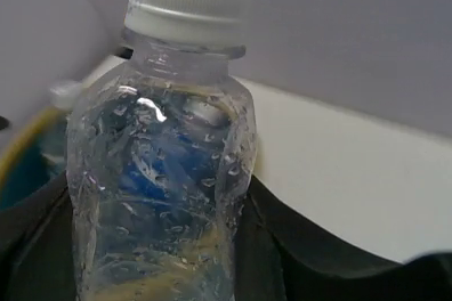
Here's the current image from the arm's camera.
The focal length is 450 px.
Query: From the wrist camera view, how far is the bottle at (163,143) from the fingertips, in centimeters?
Result: 3.3 centimeters
